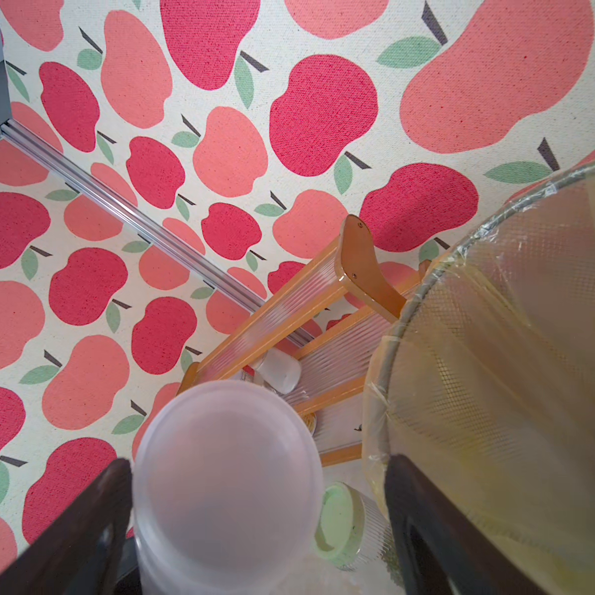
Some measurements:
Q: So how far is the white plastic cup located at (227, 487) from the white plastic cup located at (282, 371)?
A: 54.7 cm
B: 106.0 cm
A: A
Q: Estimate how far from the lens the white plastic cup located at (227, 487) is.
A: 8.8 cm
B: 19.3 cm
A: A
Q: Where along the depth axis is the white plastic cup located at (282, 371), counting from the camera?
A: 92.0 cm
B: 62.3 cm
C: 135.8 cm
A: B
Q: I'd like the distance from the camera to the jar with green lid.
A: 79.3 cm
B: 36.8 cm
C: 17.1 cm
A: B
